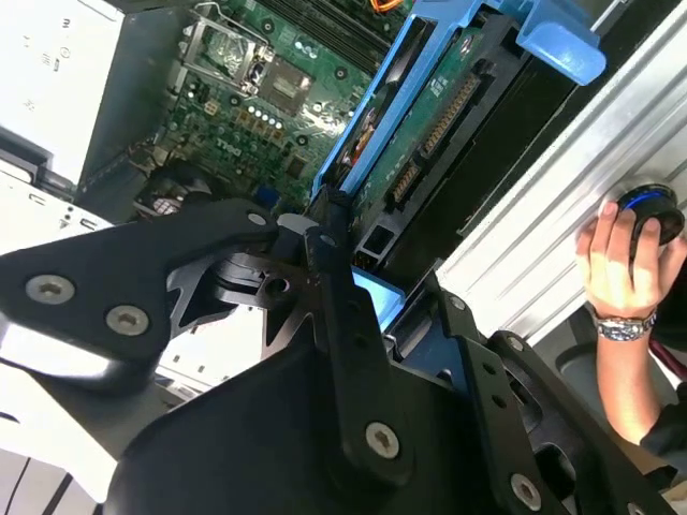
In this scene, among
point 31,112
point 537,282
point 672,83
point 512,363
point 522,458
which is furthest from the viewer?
point 537,282

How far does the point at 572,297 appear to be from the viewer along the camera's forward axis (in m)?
0.548

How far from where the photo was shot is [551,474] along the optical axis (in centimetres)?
9.2

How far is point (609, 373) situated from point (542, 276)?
209mm

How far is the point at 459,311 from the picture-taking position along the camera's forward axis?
12.2 cm

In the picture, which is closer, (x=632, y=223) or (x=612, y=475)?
(x=612, y=475)

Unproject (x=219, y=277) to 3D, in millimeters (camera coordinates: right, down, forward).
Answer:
(-30, 5, 104)

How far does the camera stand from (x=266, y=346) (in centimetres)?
10.5

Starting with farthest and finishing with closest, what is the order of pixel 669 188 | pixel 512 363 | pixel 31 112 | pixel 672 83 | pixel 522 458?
pixel 669 188 > pixel 672 83 > pixel 31 112 > pixel 512 363 > pixel 522 458

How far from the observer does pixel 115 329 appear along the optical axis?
65 mm

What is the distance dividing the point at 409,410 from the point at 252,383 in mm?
30

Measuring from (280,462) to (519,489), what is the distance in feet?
0.126

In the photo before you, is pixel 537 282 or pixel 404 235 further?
pixel 537 282

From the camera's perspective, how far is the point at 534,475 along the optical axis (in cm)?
7.2

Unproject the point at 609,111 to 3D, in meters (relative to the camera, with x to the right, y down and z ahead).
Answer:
(0.265, -0.143, 0.417)

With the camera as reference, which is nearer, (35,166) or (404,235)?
(404,235)

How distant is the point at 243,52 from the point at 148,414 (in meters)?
0.383

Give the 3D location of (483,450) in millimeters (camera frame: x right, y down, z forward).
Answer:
(24, 33, 72)

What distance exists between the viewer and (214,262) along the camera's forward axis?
0.333 feet

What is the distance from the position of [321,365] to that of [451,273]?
0.477 meters

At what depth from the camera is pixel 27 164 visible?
29.5 cm

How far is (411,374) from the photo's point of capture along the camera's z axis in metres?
0.089
